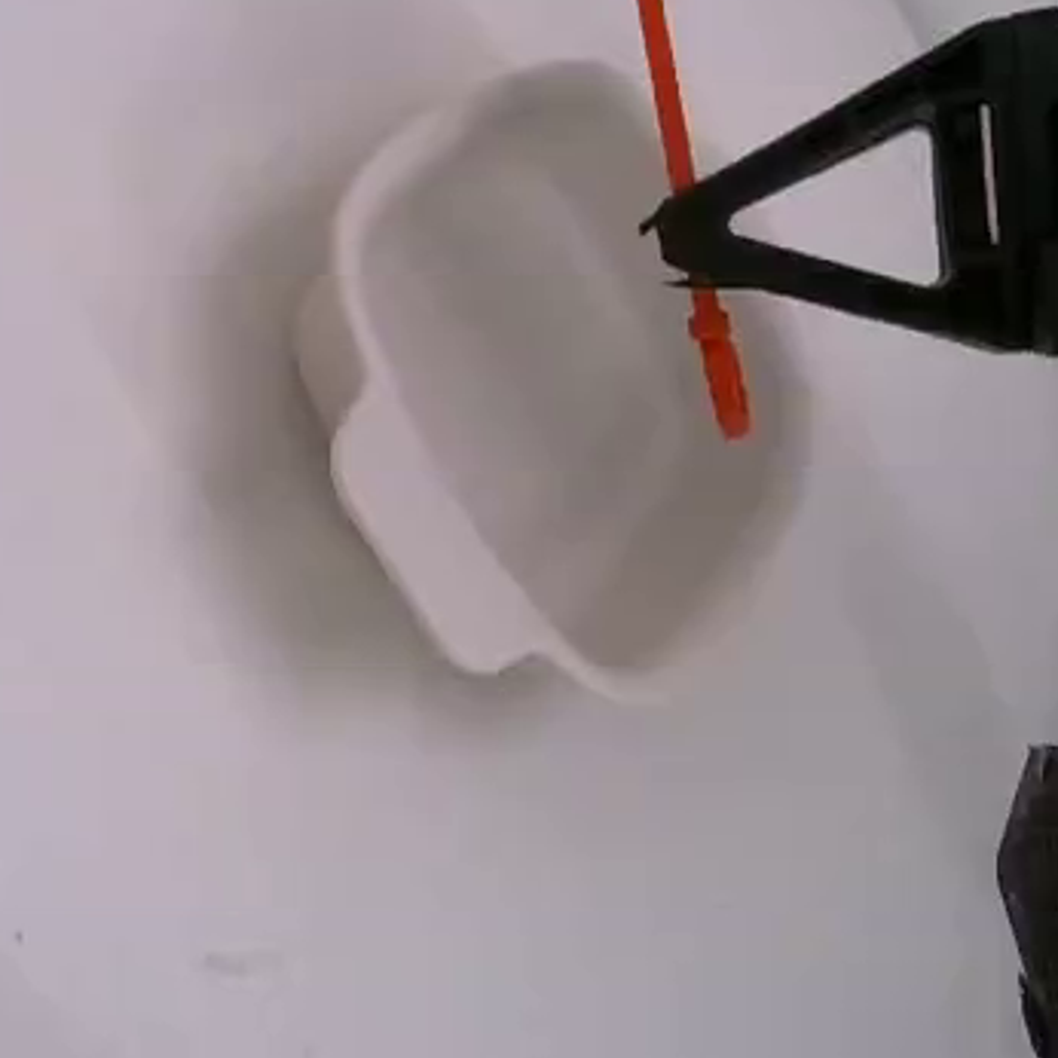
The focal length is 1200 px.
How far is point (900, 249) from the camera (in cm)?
63.9
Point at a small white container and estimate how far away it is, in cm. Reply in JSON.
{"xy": [539, 478], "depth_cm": 33.4}
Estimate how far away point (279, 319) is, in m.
0.29
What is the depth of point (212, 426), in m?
0.26
